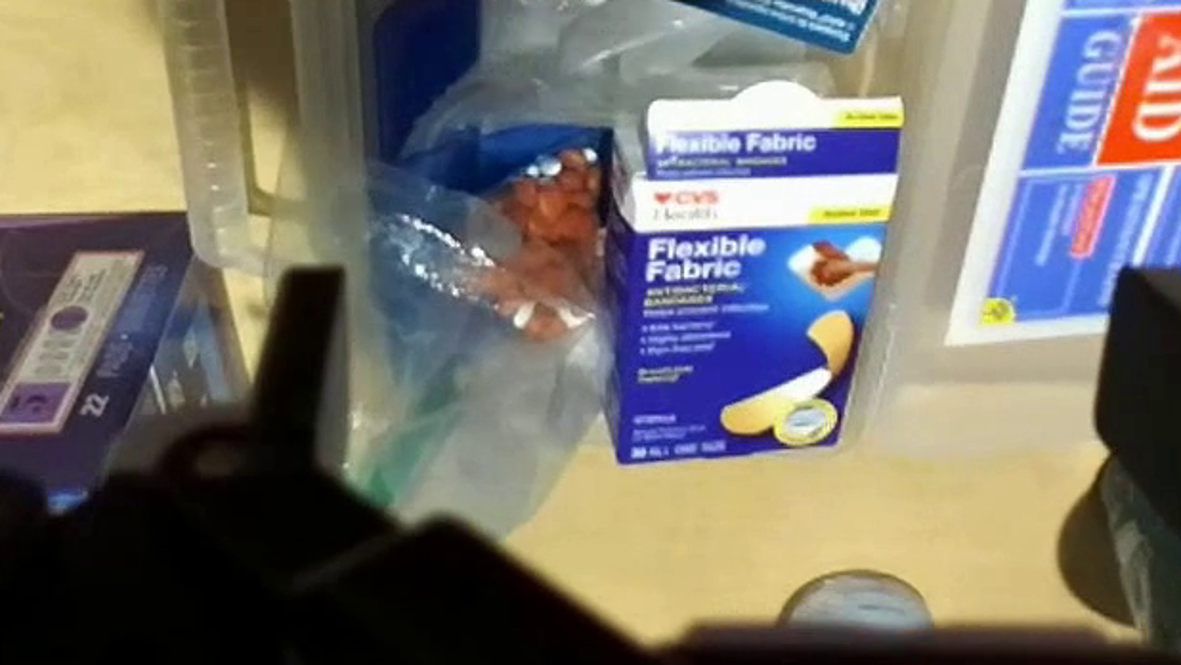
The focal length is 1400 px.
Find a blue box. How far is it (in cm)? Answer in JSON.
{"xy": [755, 176], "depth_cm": 38.4}
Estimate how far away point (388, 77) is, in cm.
40.9
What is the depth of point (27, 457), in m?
0.383
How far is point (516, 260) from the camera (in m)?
0.416
